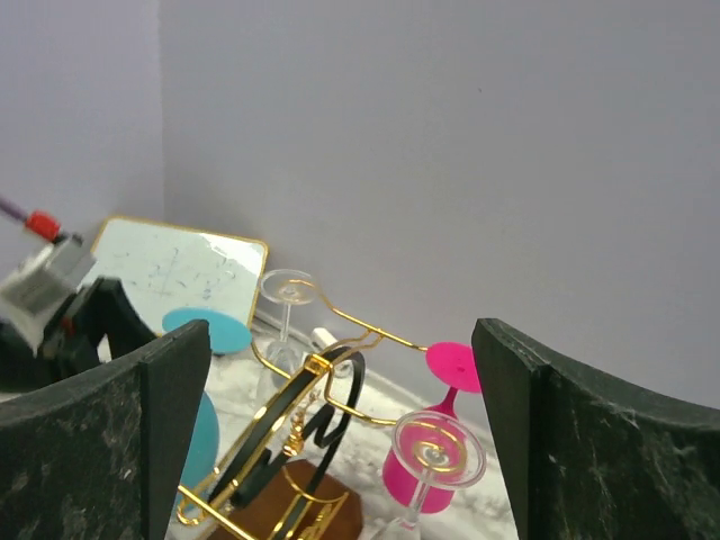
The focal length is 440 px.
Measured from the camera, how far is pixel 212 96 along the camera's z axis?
763 millimetres

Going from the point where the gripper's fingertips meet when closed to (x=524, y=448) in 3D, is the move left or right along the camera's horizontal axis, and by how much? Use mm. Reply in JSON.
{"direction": "right", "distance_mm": 46}

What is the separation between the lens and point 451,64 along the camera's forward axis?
570mm

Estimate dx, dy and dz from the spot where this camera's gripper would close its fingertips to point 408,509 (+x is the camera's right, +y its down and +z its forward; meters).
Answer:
(0.044, 0.171, 0.203)

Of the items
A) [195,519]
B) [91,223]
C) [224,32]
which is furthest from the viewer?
[91,223]

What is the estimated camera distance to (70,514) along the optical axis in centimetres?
7.6

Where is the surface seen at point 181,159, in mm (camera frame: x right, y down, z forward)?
(-349, -218, 852)

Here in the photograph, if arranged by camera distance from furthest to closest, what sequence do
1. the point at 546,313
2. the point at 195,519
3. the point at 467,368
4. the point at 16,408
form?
the point at 546,313 > the point at 467,368 > the point at 195,519 > the point at 16,408

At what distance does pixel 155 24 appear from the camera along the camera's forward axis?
746 millimetres

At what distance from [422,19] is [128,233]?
605mm

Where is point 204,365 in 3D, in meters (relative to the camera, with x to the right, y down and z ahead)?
(-0.051, 0.030, 0.142)

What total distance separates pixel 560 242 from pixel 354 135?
0.33m

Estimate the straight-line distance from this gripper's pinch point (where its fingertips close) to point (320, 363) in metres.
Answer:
0.20

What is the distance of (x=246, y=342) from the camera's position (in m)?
0.38

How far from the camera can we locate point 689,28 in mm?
449

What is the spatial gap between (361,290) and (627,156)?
43.3cm

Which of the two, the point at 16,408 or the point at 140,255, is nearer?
the point at 16,408

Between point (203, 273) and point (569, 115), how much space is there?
62.0 centimetres

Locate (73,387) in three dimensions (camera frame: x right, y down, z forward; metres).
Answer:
(-0.059, 0.024, 0.089)

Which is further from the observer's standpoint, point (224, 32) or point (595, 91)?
point (224, 32)

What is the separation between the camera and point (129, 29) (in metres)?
0.71

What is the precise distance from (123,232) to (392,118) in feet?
1.71

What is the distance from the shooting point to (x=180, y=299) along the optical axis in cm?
75.4

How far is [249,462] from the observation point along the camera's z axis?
0.29m

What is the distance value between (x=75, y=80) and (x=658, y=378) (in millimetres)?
939

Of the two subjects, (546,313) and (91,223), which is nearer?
(546,313)

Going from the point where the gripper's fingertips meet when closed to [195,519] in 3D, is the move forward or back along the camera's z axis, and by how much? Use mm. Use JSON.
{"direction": "forward", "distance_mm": 104}
